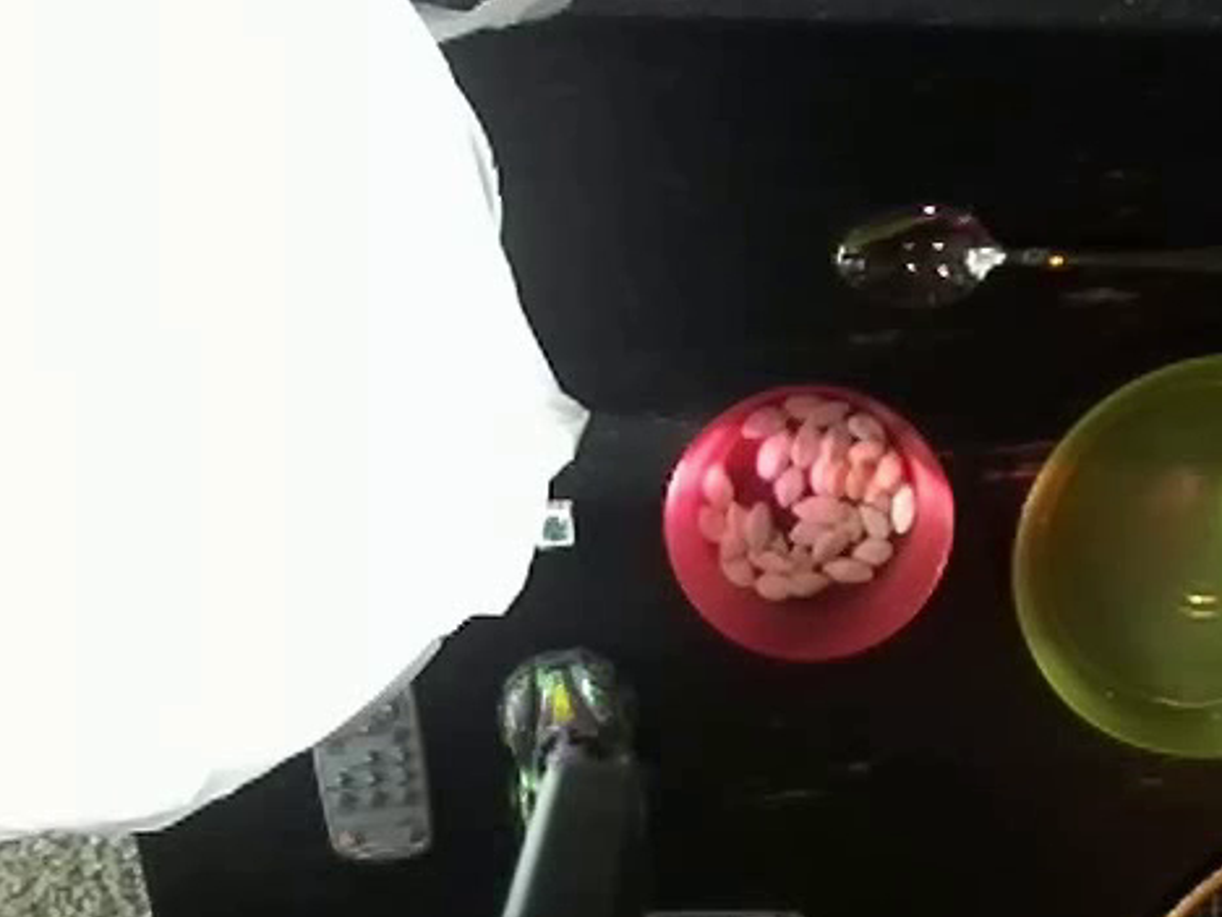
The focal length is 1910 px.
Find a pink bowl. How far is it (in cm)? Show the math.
Pixel: (797, 641)
Edges: (661, 525), (954, 525)
Apparent size = 954 - 661 = 293 px
Actual size ≈ 12.7 cm
Distance = focal length × actual size / apparent size = 1910 × 12.7 / 293 = 82.8 cm
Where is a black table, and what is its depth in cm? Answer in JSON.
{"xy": [894, 782], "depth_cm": 89.2}
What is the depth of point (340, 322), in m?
0.489
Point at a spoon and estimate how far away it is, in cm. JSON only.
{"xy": [1064, 257], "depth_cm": 81.5}
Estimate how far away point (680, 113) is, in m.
0.790
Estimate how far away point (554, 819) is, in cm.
14.4
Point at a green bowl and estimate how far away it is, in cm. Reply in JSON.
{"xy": [1205, 560], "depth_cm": 85.7}
